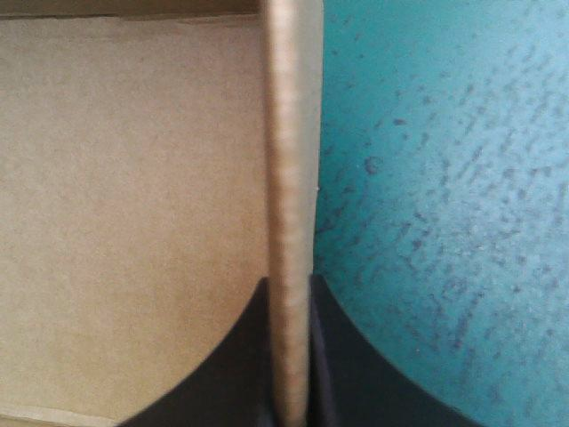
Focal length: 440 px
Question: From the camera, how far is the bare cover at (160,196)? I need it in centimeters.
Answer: 17.2 cm

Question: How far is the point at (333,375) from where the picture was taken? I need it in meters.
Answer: 0.073 m

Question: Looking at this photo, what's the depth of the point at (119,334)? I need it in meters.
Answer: 0.186 m

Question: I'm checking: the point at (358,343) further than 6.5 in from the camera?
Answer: no

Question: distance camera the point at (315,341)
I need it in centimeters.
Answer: 8.6 cm

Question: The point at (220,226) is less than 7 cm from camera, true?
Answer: no

